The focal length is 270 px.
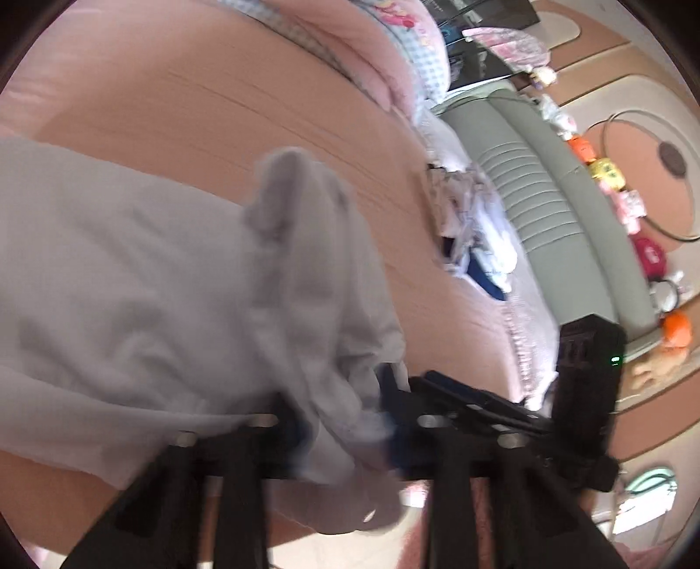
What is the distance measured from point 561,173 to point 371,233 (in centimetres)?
110.6

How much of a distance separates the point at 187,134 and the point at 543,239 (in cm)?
106.0

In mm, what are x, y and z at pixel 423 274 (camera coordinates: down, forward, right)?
(-31, 322, 96)

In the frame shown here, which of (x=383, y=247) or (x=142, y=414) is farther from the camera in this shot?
(x=383, y=247)

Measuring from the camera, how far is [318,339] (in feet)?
0.403

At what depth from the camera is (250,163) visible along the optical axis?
0.186 meters

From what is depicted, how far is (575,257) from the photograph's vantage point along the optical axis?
2.288ft

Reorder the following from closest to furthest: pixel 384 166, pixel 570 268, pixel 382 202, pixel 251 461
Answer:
pixel 251 461
pixel 382 202
pixel 384 166
pixel 570 268

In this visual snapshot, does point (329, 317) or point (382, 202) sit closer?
point (329, 317)

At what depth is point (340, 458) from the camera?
0.369 feet

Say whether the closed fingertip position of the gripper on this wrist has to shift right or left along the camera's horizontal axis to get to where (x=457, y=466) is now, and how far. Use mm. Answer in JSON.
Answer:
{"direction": "right", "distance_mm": 31}

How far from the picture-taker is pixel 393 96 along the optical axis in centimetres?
56.9

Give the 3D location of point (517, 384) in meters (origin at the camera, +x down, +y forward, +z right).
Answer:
(0.179, 0.457, 0.357)

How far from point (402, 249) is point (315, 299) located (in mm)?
206

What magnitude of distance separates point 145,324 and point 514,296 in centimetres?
66.7

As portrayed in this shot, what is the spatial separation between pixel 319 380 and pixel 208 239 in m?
0.095

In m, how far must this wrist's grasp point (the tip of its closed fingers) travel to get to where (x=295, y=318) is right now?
0.036

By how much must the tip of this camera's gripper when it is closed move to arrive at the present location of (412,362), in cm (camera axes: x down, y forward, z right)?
(2.3, 10.4, 6.1)

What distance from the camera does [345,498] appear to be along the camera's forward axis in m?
0.120

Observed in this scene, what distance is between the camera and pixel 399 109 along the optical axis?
2.017ft

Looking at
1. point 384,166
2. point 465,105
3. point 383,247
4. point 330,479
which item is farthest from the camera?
point 465,105

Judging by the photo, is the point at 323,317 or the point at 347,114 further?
the point at 347,114

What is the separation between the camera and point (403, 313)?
253 millimetres

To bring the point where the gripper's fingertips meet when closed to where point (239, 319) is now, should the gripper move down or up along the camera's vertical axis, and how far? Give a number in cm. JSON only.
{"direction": "up", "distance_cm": 2.5}

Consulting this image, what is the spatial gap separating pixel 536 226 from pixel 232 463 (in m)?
1.099

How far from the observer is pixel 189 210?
13.2 cm

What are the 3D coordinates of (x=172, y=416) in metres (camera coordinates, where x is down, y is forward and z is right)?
(0.050, 0.089, -0.074)
